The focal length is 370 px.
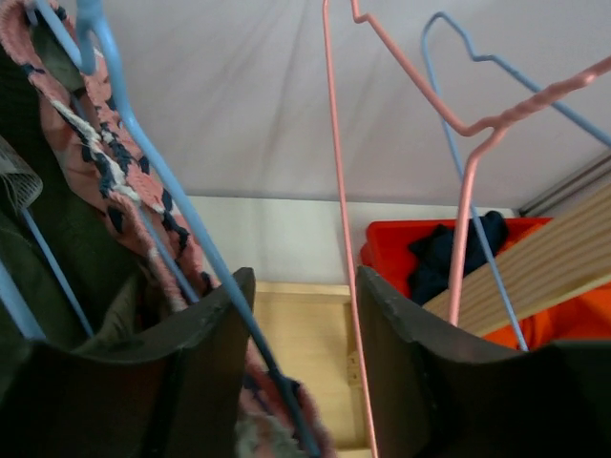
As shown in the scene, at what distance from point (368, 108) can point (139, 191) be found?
36.0 cm

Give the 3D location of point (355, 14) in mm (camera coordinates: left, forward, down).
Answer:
(-44, 368, -214)

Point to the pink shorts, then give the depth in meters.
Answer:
[93,164], 0.219 meters

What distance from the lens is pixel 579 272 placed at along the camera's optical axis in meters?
0.23

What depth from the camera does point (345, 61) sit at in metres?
0.43

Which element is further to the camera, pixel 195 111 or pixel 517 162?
pixel 517 162

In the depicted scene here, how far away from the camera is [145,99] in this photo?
1.447 feet

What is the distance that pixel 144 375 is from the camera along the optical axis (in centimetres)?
5.1

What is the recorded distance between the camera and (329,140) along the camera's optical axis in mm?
550

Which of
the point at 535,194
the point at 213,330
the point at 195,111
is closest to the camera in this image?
the point at 213,330

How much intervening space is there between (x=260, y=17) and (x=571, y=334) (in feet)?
1.89

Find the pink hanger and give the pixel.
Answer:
(463,218)

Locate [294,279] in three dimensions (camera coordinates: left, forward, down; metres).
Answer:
(0.027, 0.613, 0.082)

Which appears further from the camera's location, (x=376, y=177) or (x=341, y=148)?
(x=376, y=177)

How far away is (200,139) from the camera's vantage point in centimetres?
51.3

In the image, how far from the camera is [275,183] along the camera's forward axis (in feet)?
2.07

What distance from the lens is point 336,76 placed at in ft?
1.46

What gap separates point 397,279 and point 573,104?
14.88 inches

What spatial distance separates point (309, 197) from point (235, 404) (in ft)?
1.93
